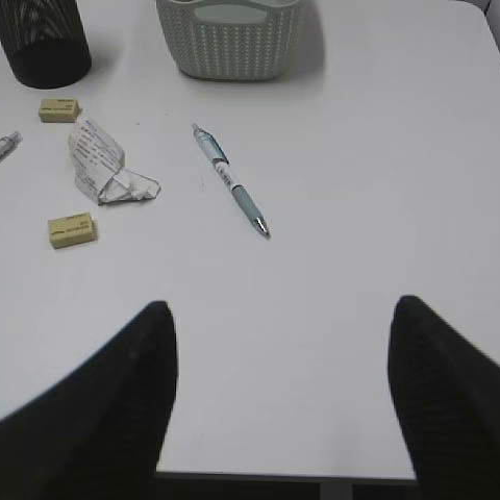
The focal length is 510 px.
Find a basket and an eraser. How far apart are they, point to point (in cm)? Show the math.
Basket: at (219, 39), depth ~ 48.9 cm
Eraser: at (75, 229), depth ~ 39.8 cm
Offset across the image ~ 20.7 cm
Depth offset = 48.9 - 39.8 = 9.1 cm
Total distance = sqrt(offset across the image**2 + depth offset**2) = sqrt(20.7**2 + 9.1**2) = 22.6 cm
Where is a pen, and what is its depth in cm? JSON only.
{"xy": [204, 140], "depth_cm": 47.8}
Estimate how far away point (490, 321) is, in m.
0.39
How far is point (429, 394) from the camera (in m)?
0.10
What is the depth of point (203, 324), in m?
0.37
